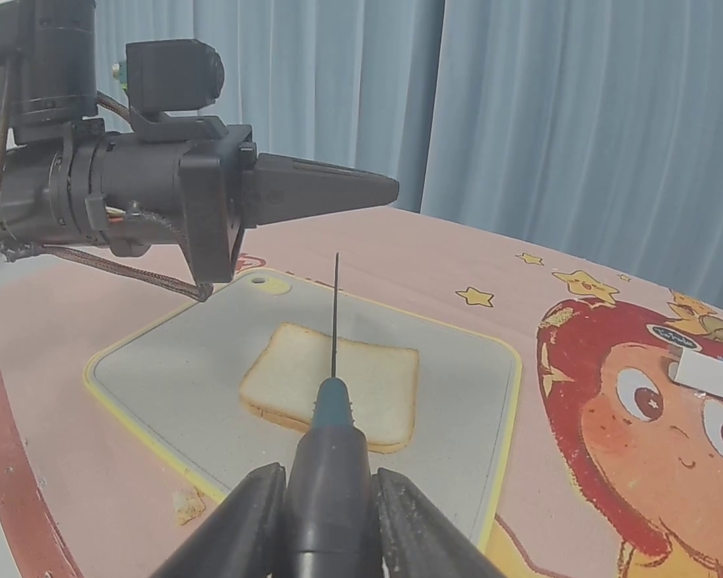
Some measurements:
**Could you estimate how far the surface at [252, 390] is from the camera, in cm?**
About 17.9 centimetres

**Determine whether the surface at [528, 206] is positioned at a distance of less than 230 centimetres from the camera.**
Yes

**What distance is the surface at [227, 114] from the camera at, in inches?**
About 54.9 inches

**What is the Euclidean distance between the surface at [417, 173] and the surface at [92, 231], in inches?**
About 40.1 inches

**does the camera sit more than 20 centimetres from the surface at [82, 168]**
No

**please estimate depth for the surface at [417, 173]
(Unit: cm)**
About 104.2 centimetres

